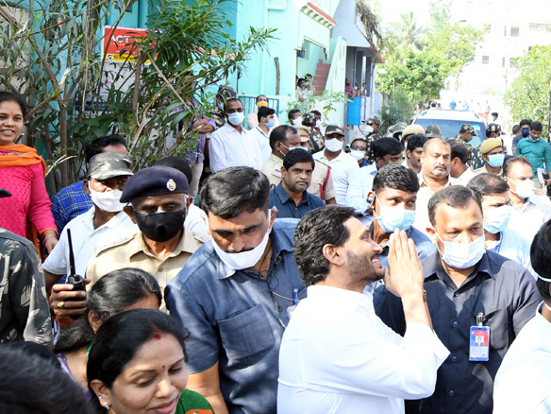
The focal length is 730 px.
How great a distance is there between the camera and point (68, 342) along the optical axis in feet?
9.20

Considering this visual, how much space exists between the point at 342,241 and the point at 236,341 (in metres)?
0.66

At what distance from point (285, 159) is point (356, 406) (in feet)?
11.0

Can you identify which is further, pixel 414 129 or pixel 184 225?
pixel 414 129

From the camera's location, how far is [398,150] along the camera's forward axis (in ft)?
24.9

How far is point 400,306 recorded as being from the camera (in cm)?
319

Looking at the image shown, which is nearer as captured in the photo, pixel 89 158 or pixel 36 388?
pixel 36 388

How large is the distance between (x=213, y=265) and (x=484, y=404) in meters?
1.21

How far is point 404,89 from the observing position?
3817 cm

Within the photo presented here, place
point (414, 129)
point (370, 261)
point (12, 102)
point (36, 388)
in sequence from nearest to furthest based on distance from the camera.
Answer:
point (36, 388), point (370, 261), point (12, 102), point (414, 129)

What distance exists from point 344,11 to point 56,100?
21623mm

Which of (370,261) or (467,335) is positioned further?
(467,335)

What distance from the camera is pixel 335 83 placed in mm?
25667

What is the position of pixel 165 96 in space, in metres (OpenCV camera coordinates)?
(-1.02, -1.04, 7.06)

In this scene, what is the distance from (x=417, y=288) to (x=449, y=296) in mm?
733

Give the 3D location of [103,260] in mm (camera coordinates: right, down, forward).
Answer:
(-809, 249, 3690)

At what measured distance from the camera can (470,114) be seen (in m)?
17.0

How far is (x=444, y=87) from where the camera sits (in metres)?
42.2

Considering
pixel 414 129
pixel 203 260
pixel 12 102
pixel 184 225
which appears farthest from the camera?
pixel 414 129

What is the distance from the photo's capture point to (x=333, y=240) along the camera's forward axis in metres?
2.47

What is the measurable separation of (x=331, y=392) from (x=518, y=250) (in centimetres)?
249

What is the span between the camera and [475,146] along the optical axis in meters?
14.7

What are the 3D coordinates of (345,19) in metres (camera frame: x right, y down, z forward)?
(2.60, -6.94, 26.63)
